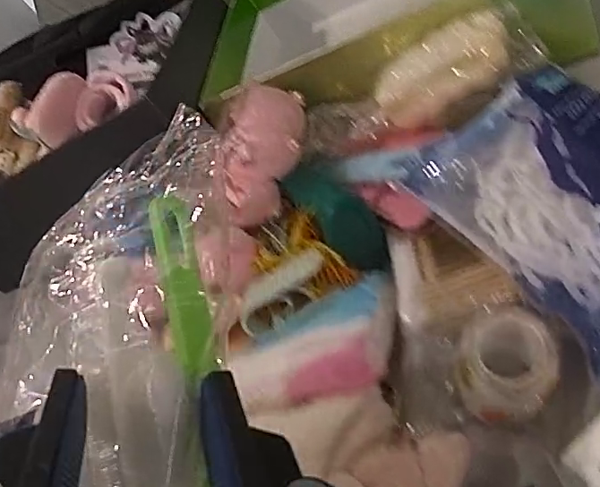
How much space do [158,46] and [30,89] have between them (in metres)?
0.116

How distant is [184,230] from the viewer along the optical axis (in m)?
0.132

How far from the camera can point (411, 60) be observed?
287 millimetres

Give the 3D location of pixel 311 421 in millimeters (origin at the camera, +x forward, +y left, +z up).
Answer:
(193, -6, -64)

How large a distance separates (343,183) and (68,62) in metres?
0.257

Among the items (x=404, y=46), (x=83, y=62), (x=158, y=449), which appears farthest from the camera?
(x=83, y=62)

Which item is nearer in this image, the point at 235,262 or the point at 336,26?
the point at 235,262

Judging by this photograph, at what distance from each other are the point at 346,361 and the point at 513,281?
0.273ft

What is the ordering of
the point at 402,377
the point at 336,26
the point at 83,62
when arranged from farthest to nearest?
the point at 336,26
the point at 83,62
the point at 402,377

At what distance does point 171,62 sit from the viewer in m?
0.359

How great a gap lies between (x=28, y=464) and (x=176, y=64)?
333 millimetres

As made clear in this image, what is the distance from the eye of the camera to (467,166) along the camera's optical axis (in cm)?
24.2

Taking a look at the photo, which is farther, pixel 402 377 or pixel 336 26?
pixel 336 26

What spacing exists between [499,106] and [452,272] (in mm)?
79

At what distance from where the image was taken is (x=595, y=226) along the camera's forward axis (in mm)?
205

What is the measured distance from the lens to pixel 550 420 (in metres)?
0.194

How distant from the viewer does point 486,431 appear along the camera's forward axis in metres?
0.203

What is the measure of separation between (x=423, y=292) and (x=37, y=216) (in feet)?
1.047

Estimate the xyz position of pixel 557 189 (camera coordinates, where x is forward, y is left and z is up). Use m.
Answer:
(0.218, -0.113, 0.022)

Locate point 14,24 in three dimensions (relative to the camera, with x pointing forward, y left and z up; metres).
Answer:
(1.404, 0.826, 0.680)

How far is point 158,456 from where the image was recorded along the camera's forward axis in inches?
4.36

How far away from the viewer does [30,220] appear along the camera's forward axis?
41.7 cm

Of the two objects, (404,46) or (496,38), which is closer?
(496,38)
